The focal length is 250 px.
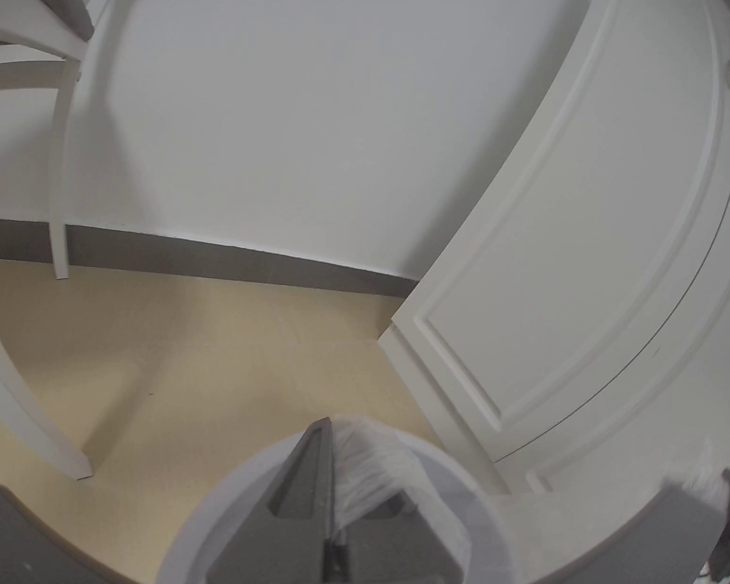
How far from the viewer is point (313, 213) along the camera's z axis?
54.2 cm

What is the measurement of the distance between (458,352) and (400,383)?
176 mm

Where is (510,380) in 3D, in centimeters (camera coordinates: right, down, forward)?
(26.8, 15.7, 39.9)

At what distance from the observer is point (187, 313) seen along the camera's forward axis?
0.393 m

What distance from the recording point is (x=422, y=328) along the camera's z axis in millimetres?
552

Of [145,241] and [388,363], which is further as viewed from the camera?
[388,363]

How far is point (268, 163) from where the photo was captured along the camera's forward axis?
1.360 ft

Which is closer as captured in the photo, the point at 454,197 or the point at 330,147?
the point at 330,147

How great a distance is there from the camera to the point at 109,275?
32.9 cm

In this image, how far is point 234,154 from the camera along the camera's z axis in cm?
36.8

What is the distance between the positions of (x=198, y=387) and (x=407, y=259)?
71.5 centimetres

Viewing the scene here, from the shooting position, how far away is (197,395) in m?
0.296

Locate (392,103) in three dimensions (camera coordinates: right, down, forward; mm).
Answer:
(69, -400, 447)

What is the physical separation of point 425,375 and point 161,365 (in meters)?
0.529

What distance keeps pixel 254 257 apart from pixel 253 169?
0.670ft

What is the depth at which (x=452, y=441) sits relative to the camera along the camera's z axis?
475mm

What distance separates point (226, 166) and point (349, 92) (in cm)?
27.4

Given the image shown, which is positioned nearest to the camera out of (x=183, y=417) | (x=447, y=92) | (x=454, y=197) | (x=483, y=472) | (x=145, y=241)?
(x=183, y=417)

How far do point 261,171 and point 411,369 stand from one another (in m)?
0.548

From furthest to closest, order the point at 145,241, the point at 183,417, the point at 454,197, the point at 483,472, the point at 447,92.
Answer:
the point at 454,197 > the point at 447,92 > the point at 483,472 > the point at 145,241 > the point at 183,417

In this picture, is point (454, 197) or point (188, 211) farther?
point (454, 197)

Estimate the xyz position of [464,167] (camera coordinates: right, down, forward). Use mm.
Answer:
(309, -375, 679)

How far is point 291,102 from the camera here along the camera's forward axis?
35.7 cm
